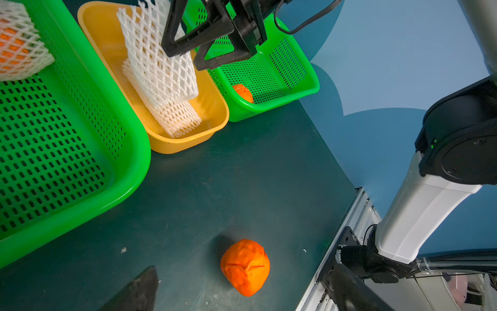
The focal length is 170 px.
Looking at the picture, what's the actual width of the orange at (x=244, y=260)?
Roughly 0.07 metres
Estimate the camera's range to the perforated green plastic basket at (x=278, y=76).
Roughly 0.56 metres
